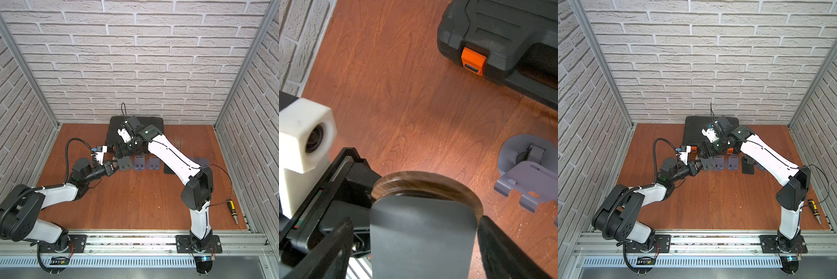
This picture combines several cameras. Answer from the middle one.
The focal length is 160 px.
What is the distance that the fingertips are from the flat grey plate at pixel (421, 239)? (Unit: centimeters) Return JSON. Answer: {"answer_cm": 0.9}
